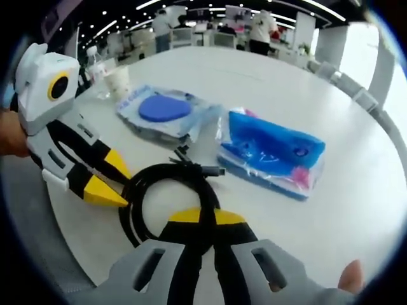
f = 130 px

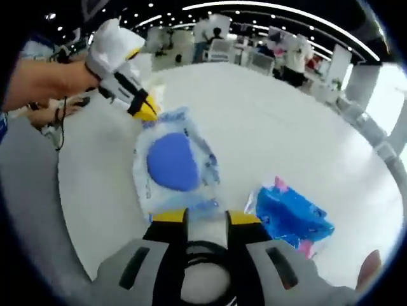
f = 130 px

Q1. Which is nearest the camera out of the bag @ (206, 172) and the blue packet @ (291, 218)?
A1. the blue packet

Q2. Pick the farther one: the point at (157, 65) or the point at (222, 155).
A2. the point at (157, 65)

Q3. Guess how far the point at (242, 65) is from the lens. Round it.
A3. 295cm

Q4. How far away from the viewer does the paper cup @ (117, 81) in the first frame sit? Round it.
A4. 25cm

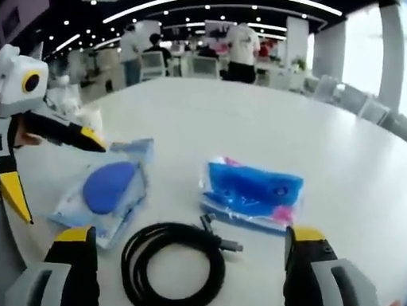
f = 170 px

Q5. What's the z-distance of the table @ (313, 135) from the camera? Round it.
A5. 42cm

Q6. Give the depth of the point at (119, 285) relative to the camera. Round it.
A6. 12cm

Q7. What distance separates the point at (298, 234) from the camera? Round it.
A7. 8cm

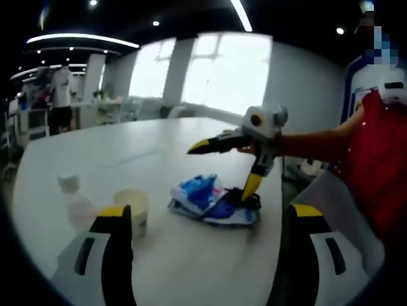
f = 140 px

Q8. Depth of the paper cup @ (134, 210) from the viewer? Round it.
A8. 18cm

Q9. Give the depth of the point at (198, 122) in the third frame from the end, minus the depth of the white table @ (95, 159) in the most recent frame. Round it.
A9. -8cm

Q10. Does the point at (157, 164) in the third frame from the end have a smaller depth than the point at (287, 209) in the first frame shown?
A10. no

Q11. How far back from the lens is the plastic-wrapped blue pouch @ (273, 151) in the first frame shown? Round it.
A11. 15cm

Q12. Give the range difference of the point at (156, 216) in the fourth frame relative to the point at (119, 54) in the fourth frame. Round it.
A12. -311cm

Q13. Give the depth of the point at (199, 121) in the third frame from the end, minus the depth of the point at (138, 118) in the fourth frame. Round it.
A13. -206cm

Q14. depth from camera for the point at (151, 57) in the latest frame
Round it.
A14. 308cm

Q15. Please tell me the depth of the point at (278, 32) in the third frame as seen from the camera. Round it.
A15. 388cm

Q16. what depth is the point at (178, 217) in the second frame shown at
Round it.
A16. 9cm

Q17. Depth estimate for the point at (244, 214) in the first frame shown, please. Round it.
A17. 12cm

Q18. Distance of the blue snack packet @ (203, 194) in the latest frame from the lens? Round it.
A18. 33cm

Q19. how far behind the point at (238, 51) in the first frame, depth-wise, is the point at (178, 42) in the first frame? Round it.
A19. 132cm

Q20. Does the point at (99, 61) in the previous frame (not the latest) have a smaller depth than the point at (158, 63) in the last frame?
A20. no

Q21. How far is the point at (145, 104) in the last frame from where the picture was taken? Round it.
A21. 234cm

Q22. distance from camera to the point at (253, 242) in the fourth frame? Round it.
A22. 24cm

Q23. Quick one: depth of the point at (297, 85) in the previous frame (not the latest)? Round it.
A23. 257cm

